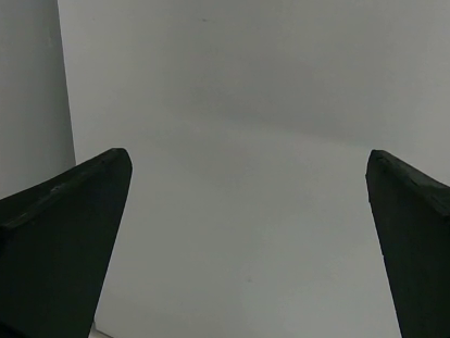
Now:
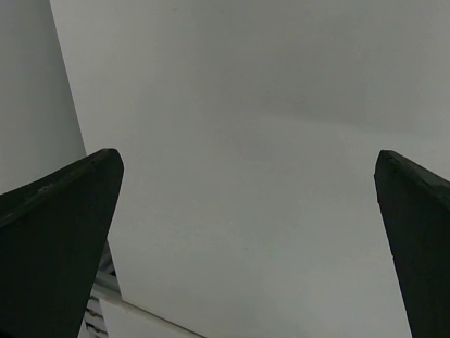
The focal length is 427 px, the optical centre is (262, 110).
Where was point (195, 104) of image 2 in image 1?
[212, 124]
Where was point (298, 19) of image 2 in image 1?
[344, 43]
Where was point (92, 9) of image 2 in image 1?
[107, 12]
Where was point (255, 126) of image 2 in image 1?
[279, 152]
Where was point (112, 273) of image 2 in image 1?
hidden
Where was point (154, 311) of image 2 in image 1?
out of view
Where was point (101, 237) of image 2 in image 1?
on the gripper
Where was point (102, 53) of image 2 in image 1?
[111, 61]
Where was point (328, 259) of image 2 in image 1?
[342, 296]
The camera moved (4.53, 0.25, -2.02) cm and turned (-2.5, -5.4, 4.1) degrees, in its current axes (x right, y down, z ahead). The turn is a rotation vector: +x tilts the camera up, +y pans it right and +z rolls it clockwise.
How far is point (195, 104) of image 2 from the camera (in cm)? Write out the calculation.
In image 1: (212, 124)
Lens distortion: small
Corrected for the turn = (212, 124) rotated by (2.5, 5.4, -4.1) degrees = (253, 107)
Shift in x = 253 - 195 = 58 px
Pixels from centre = 253 - 262 = -9 px
Depth = (focal length × move right - pixels from centre × move ahead) / shift = (427 × 4.53 - (-9) × (-2.02)) / 58 = (1934.31 - 18.18) / 58 = 1916.13 / 58 = 33.0 cm
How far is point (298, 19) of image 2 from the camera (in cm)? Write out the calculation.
In image 1: (344, 43)
Lens distortion: small
Corrected for the turn = (344, 43) rotated by (2.5, 5.4, -4.1) degrees = (382, 15)
Shift in x = 382 - 298 = 84 px
Pixels from centre = 382 - 262 = 120 px
Depth = (focal length × move right - pixels from centre × move ahead) / shift = (427 × 4.53 - 120 × (-2.02)) / 84 = (1934.31 - (-242.4)) / 84 = 2176.71 / 84 = 25.9 cm
